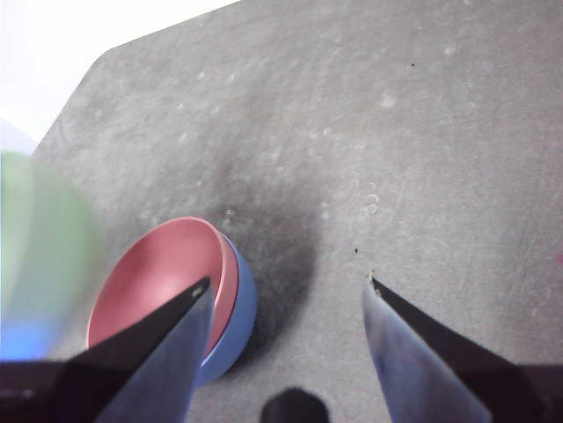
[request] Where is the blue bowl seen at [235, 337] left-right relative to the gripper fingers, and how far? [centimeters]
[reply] 4.3 centimeters to the left.
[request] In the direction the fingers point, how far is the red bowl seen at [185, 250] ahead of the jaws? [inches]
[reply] 9.5 inches.
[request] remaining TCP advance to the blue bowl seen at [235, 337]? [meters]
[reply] 0.151 meters.
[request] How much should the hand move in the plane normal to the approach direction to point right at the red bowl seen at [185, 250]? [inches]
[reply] 4.0 inches to the left / 4.1 inches down.
